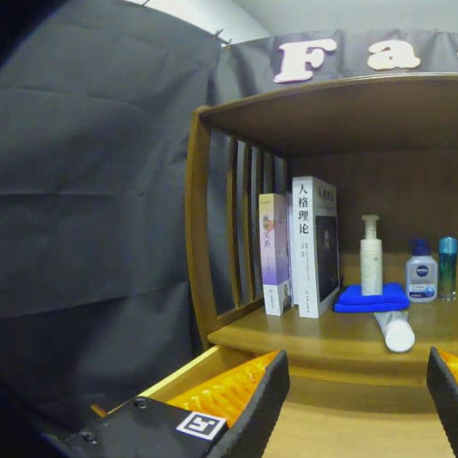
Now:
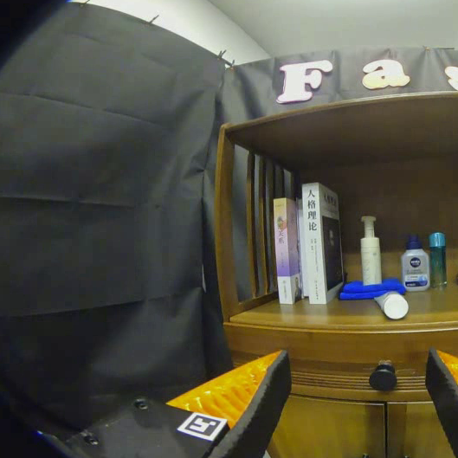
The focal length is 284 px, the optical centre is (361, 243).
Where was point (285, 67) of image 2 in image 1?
[284, 46]
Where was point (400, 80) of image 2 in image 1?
[409, 62]
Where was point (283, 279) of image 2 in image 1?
[269, 287]
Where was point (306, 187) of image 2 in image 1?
[297, 181]
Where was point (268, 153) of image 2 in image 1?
[255, 139]
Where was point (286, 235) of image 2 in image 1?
[273, 237]
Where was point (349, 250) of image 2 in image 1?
[347, 250]
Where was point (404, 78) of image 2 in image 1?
[414, 60]
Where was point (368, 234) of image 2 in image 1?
[369, 235]
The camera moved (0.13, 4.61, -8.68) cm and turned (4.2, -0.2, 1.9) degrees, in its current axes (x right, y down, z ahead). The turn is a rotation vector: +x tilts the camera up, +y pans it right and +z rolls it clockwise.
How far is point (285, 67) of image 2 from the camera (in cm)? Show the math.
In image 1: (284, 46)
Lens distortion: too large to triangulate
Depth ≈ 129.3 cm
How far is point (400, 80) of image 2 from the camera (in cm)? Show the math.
In image 1: (409, 62)
Lens distortion: too large to triangulate
Depth ≈ 128.3 cm
